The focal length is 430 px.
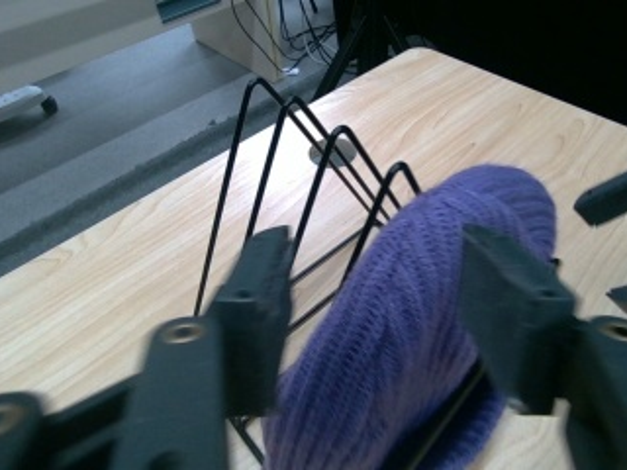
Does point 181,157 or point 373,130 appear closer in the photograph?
point 373,130

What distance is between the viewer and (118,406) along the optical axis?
67 millimetres

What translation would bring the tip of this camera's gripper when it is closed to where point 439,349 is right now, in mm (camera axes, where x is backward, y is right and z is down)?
(-28, 28, 31)

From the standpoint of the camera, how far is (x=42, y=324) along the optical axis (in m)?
0.33

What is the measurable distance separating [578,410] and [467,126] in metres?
0.44

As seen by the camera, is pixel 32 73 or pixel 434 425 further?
pixel 32 73

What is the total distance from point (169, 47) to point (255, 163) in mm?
1715

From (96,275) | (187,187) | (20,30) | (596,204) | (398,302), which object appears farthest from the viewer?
(20,30)

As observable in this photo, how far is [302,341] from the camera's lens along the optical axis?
0.31 metres

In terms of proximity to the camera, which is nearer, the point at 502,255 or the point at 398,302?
the point at 502,255

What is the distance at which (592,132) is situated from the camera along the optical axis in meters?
0.44

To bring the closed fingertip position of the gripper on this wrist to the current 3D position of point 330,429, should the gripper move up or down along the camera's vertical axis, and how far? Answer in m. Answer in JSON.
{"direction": "down", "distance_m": 0.054}

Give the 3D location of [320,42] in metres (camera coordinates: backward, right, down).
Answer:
(-1.843, 0.032, -0.839)

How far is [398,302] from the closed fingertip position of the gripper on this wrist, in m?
0.02

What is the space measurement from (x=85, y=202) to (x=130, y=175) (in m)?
0.15

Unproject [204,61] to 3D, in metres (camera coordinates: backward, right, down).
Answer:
(-1.785, -0.449, -0.721)

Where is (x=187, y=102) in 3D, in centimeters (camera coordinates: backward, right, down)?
(-158.8, -46.3, -48.8)

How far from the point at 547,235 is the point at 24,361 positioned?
13.69 inches

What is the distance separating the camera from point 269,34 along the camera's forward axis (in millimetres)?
1537

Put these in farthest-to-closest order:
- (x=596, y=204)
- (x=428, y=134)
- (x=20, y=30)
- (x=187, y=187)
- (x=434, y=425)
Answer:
1. (x=20, y=30)
2. (x=428, y=134)
3. (x=187, y=187)
4. (x=596, y=204)
5. (x=434, y=425)

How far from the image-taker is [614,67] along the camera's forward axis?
45.08 inches

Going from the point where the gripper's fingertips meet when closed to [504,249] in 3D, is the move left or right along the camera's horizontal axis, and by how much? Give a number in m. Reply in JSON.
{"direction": "right", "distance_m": 0.024}

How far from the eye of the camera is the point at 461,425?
222 mm

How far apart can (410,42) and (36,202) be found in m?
1.39

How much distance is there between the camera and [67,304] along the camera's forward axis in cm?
34.2

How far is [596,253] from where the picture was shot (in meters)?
0.34

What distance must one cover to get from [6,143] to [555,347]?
1.82 m
